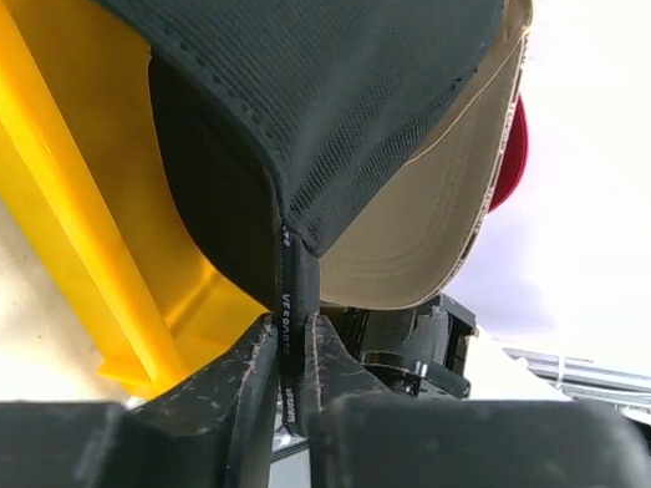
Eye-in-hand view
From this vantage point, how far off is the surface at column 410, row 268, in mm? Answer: 252 mm
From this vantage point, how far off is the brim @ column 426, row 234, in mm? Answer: 249 mm
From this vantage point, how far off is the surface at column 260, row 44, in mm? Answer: 112 mm
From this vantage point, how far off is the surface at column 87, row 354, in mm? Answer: 228 mm
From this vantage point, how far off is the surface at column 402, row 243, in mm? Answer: 256 mm
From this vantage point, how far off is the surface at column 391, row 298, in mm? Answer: 252 mm
